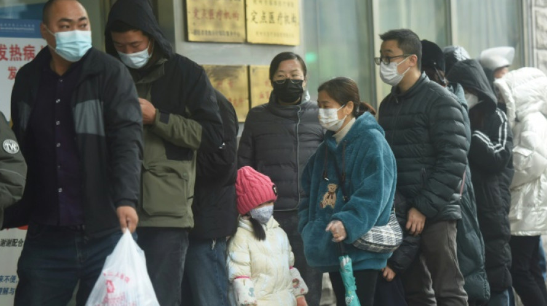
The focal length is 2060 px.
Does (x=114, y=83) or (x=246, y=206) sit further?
(x=246, y=206)

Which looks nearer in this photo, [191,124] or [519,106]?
[191,124]

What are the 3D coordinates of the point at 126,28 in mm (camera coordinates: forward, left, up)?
(10272, 734, 623)

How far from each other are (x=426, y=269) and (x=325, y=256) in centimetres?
138

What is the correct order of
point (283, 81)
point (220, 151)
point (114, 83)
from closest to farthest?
point (114, 83), point (220, 151), point (283, 81)

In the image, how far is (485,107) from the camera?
14317 millimetres

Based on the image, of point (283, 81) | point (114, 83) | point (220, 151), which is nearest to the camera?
point (114, 83)

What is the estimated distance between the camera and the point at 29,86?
9552 millimetres

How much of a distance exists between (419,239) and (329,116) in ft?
3.86

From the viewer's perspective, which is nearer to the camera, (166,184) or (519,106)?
(166,184)

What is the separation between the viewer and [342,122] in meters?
11.9

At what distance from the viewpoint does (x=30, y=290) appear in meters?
9.34

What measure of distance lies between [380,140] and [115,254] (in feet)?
9.61

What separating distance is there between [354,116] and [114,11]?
2.23 metres

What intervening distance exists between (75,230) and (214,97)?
5.23 ft

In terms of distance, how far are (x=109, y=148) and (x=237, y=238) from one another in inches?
120

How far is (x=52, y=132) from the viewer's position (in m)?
9.33

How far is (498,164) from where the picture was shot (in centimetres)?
1423

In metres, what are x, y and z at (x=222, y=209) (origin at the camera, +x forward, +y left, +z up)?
(11.67, 0.29, -0.32)

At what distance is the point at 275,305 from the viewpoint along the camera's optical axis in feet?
40.5

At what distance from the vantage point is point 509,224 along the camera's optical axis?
1465 cm

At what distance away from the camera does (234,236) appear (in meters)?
12.4

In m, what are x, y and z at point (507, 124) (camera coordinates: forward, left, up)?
(14.41, -1.64, 0.20)
